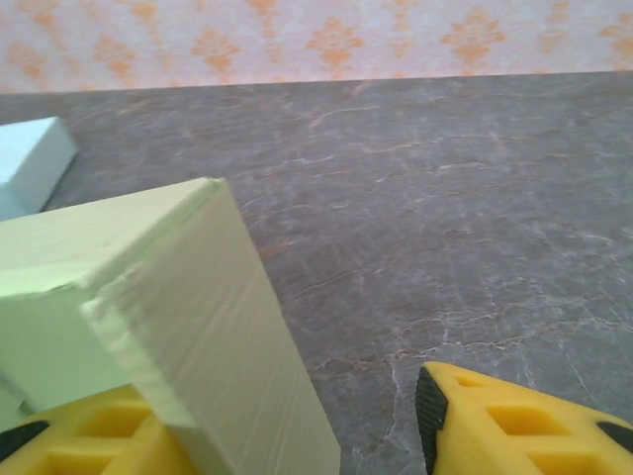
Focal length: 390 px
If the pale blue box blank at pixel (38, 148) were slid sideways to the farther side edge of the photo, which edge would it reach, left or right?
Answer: right
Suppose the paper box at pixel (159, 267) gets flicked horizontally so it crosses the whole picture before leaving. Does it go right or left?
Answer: right
